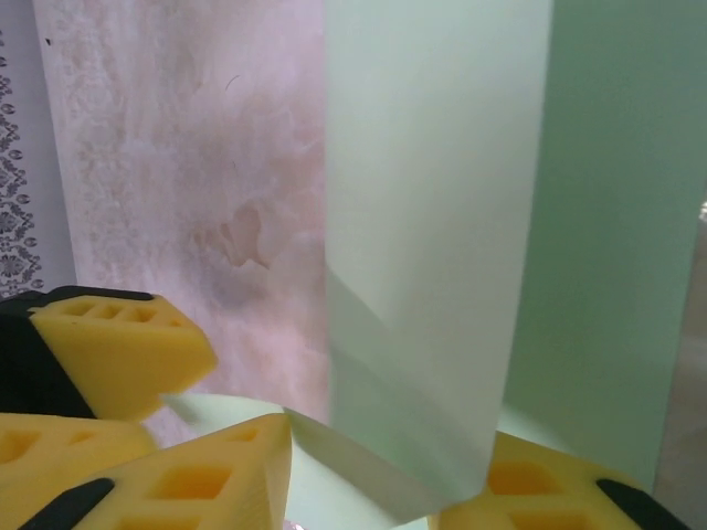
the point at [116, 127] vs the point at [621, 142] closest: point at [621, 142]
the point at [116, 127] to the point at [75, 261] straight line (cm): 31.9
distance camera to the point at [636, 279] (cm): 7.8
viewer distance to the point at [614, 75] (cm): 7.6
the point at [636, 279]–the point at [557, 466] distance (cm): 3.6
